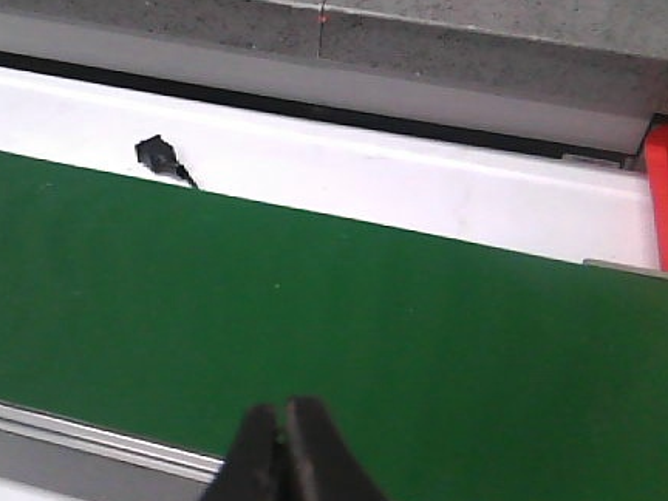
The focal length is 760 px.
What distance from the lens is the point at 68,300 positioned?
1.126ft

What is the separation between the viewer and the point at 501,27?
48.7cm

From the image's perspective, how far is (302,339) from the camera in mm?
337

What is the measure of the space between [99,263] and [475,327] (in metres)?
0.179

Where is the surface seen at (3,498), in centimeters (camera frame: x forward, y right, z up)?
(34.8, -15.4, -11.6)

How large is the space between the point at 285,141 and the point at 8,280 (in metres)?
0.248

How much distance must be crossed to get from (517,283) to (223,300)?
139 millimetres

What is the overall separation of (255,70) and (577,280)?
0.288m

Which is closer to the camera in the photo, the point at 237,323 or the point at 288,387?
the point at 288,387

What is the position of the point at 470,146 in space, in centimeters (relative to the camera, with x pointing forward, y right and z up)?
(55.7, 9.8, 7.5)

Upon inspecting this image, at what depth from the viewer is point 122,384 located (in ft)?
1.032

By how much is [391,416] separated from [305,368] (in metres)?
0.042

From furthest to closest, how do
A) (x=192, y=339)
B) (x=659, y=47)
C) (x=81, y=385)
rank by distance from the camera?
(x=659, y=47) → (x=192, y=339) → (x=81, y=385)

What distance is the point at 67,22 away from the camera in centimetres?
55.5

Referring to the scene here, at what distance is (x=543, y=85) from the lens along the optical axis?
0.501 metres

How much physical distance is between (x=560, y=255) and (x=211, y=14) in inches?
10.94

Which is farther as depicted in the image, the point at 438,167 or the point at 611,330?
the point at 438,167

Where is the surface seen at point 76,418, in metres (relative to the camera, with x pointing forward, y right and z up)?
(0.302, -0.104, -0.068)

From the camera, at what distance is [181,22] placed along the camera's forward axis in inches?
20.67

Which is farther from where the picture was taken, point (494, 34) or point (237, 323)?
point (494, 34)

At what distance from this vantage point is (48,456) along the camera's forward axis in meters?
0.323

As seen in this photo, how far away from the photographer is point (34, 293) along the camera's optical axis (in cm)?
34.6

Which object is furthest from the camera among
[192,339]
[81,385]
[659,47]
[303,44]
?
[303,44]
